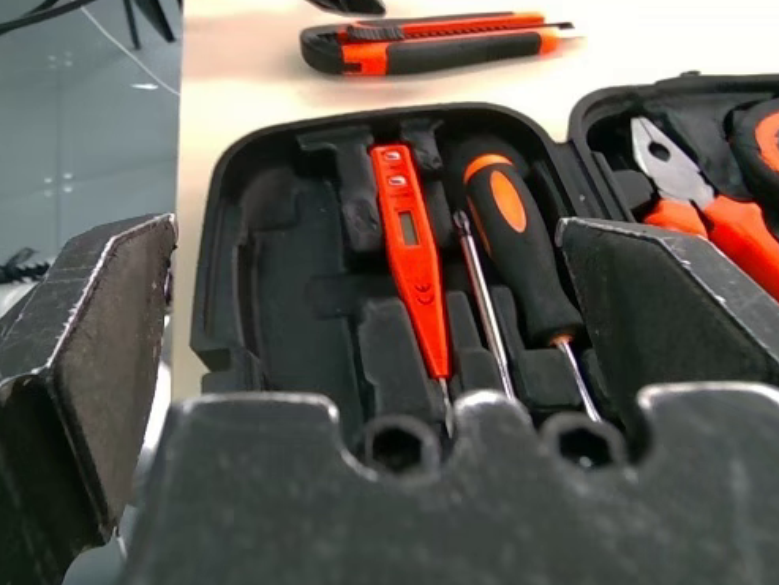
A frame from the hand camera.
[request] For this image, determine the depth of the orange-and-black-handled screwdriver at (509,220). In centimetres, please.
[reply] 23.3 cm
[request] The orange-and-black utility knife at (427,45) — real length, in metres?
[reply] 0.149 m
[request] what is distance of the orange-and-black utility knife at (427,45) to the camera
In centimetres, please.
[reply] 32.8 cm
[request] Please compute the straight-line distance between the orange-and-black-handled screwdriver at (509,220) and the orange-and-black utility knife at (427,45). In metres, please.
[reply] 0.132 m
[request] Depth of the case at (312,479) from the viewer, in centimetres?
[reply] 4.6 cm
